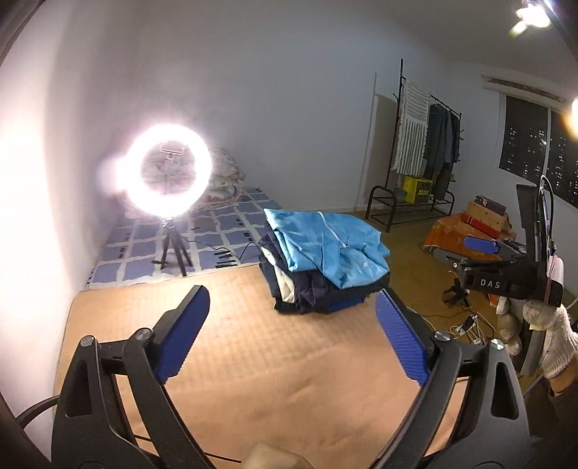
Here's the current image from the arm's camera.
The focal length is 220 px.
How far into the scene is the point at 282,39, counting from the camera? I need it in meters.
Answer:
1.273 meters
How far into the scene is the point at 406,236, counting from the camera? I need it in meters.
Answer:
1.976 meters
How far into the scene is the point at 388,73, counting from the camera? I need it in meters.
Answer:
1.789 meters
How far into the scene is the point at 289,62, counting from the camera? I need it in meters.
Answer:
1.393 meters
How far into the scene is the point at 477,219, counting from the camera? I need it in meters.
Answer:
1.402 meters
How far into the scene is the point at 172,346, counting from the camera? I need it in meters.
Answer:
0.071 meters
